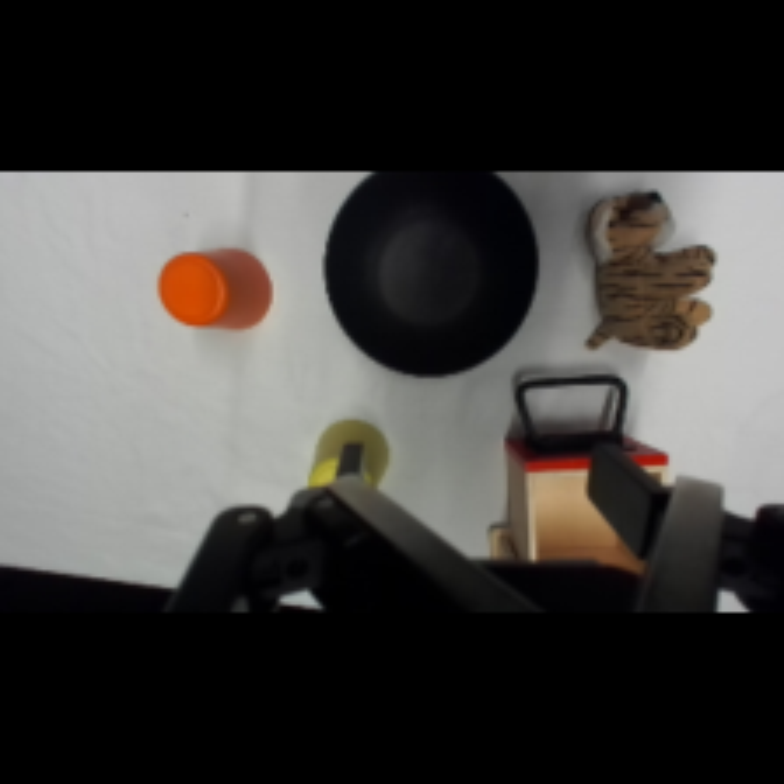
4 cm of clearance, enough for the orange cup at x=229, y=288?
no
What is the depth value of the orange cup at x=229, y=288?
The camera is 34.5 cm from the orange cup at x=229, y=288.
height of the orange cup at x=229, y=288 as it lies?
I'd say 8.4 cm.
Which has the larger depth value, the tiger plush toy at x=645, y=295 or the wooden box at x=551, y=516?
The wooden box is the farther one.
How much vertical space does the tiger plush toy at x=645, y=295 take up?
I'd say 6.0 cm.
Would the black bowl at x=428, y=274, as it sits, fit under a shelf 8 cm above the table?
yes
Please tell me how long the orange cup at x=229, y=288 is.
Around 9.7 cm long.
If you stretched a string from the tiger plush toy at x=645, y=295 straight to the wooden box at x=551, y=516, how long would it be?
About 24.0 cm.
